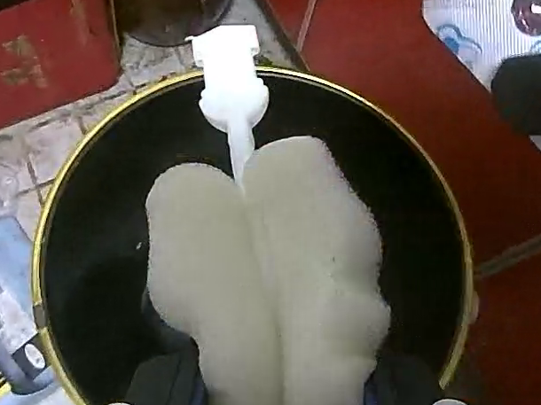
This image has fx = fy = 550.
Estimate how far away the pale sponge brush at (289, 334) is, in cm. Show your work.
Physical span ≈ 3.5 cm
Edge pixels: (200, 354), (388, 312)
Span in pixels = √((388 − 200)² + (354 − 312)²) = 193 px
Depth = focal length × physical span / span in pixels = 550 × 3.5 / 193 = 10.0 cm
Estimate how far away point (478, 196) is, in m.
0.520
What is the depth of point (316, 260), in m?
0.099
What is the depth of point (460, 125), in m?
0.501
